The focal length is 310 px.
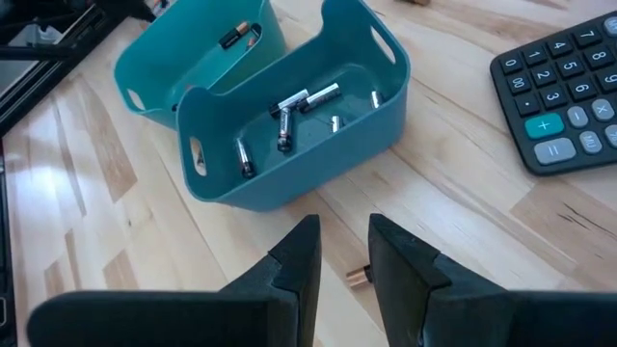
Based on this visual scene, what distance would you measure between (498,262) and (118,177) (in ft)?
1.510

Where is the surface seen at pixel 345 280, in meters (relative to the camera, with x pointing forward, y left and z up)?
(0.260, -0.028, -0.085)

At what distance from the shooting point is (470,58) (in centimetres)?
29.6

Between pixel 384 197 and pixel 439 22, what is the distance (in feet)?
0.653

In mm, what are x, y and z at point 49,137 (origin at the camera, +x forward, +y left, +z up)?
(562, 475, 72)

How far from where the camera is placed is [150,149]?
430 millimetres

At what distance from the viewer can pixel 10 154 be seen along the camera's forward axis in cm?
59.8

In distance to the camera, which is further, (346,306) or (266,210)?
(266,210)

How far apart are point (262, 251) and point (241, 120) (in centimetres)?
15.1

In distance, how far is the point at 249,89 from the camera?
0.336 metres

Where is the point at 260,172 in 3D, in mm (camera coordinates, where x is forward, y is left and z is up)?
(335, 54, 5)

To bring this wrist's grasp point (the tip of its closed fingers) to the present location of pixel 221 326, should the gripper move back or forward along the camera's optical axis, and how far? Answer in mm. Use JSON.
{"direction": "back", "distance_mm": 73}

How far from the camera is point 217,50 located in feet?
1.485

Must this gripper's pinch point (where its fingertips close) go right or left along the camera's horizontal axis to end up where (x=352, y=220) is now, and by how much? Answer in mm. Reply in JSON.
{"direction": "right", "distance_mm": 26}

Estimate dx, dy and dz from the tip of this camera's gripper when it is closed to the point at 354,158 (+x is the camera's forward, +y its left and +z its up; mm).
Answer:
(164, -27, 35)

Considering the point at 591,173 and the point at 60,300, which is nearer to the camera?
the point at 60,300

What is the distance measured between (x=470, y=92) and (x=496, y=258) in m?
0.148

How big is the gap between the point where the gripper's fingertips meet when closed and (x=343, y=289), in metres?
0.167

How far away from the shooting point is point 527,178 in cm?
23.7

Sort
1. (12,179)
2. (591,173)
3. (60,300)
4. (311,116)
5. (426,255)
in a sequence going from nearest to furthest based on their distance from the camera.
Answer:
(60,300) < (426,255) < (591,173) < (311,116) < (12,179)

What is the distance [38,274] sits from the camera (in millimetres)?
420

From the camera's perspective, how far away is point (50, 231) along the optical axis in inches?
17.59

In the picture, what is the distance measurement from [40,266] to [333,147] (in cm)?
45.3

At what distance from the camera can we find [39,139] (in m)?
0.576

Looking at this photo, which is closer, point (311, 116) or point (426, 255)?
point (426, 255)

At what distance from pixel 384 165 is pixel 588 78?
16.1cm

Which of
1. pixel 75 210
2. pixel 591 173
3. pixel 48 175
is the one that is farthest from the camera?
pixel 48 175
